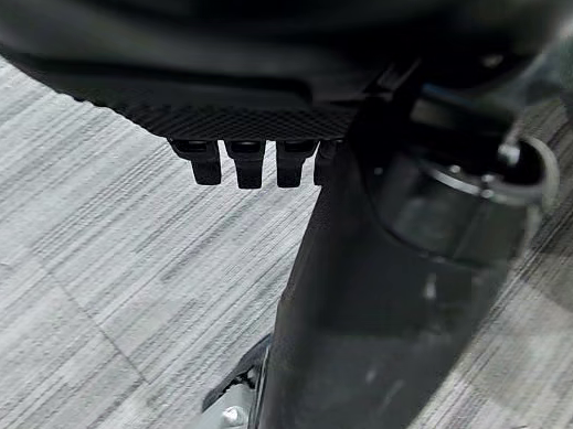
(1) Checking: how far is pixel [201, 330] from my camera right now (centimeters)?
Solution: 56.2 cm.
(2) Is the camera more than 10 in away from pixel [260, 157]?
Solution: No.
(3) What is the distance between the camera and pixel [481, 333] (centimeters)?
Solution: 62.3 cm.
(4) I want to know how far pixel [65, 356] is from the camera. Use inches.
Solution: 20.7 in.
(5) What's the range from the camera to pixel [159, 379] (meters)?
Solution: 0.534 m.
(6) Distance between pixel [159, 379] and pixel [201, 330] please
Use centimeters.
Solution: 10.0 cm.
